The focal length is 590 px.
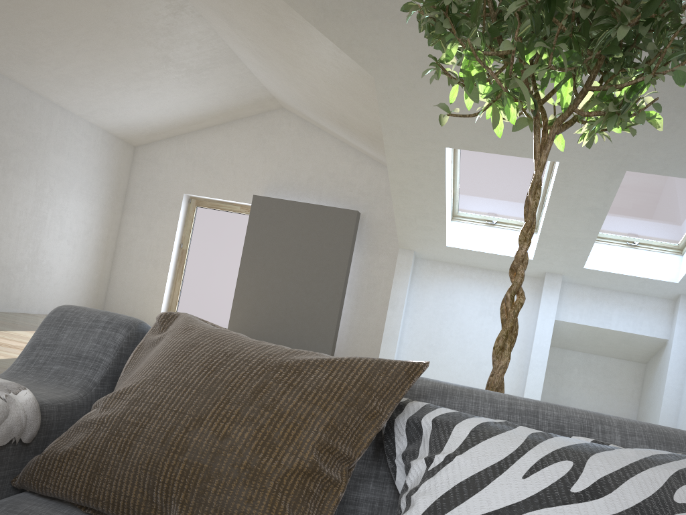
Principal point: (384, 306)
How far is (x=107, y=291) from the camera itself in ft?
31.0

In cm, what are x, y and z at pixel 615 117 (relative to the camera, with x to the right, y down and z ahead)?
(55, -45, 142)

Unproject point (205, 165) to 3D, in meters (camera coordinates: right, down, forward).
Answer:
(-2.78, -2.19, 9.26)

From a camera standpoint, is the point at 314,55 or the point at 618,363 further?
the point at 618,363

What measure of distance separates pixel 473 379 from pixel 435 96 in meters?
3.73

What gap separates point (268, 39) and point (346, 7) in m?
1.70

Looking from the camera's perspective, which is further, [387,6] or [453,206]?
[453,206]

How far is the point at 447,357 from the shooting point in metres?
7.60

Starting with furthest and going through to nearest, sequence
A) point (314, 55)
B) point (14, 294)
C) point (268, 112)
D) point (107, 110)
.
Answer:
point (268, 112), point (107, 110), point (14, 294), point (314, 55)

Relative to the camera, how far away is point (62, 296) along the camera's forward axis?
8.49 m

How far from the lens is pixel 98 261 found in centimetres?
912

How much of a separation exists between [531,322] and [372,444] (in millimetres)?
6682

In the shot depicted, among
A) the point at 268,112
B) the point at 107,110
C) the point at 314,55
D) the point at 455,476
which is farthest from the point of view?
the point at 268,112

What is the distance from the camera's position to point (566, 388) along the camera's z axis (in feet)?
26.7

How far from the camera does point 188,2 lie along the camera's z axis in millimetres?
6247

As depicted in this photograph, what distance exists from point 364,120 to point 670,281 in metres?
3.94

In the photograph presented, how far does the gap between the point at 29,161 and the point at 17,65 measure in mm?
1207

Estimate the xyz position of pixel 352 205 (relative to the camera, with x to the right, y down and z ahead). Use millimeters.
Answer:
(-476, -1501, 8813)

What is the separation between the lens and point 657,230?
6.64 m

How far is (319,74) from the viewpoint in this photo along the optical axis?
5960mm

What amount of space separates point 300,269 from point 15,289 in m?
3.67

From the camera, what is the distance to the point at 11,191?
7307 millimetres

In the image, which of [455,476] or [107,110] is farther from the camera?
[107,110]
